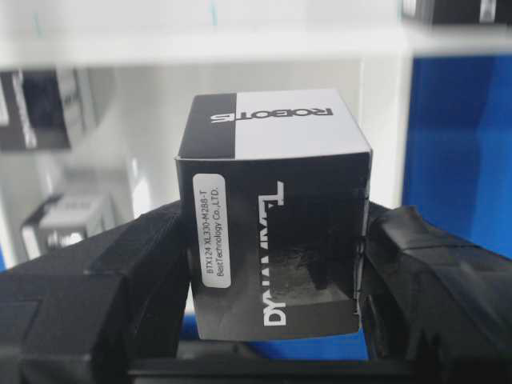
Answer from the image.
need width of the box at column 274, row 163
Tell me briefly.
roughly 46mm
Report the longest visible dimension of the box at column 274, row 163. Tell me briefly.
Around 75mm long.
